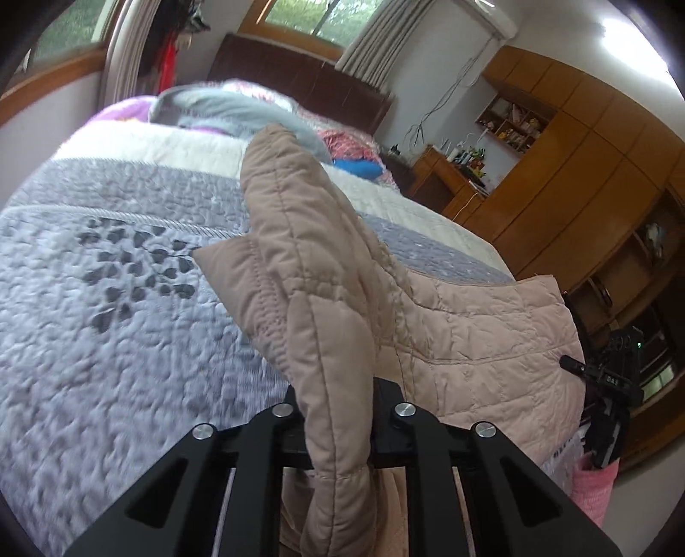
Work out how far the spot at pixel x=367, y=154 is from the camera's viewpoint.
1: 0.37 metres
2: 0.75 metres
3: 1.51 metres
3: 1.51 metres
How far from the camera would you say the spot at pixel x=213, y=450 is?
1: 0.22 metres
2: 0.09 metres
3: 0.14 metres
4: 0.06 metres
4: 0.06 metres
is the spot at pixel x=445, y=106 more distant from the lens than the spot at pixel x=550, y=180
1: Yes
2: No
1: Yes
